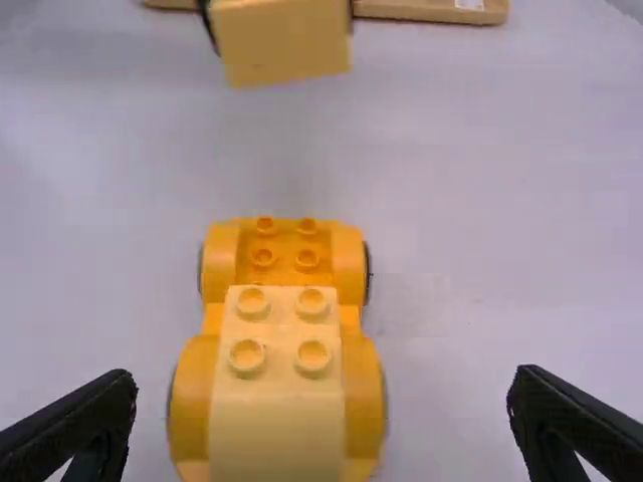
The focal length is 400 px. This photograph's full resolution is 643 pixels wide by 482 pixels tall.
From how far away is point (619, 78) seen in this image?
0.337m

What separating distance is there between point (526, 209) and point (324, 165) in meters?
0.112

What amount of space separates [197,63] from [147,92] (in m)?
0.055

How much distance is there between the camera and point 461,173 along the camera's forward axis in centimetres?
22.6

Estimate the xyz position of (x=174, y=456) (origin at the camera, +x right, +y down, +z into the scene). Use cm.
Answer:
(-3.7, 5.2, 9.7)

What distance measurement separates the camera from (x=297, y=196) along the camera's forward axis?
203 millimetres

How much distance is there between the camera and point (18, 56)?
0.945ft

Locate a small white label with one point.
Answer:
(469, 5)

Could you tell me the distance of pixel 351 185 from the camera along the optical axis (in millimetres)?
211

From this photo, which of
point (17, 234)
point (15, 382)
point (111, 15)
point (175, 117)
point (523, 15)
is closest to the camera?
point (15, 382)

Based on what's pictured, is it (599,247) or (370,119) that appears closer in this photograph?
(599,247)

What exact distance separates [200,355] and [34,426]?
0.043 metres

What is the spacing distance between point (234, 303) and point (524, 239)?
0.496ft

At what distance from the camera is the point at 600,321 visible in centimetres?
16.2

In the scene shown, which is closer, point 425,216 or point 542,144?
point 425,216

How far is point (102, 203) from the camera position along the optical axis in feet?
0.622

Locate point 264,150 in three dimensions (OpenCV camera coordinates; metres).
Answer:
(-0.034, -0.055, 0.229)

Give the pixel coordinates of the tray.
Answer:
[412,9]

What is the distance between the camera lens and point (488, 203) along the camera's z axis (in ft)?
0.687
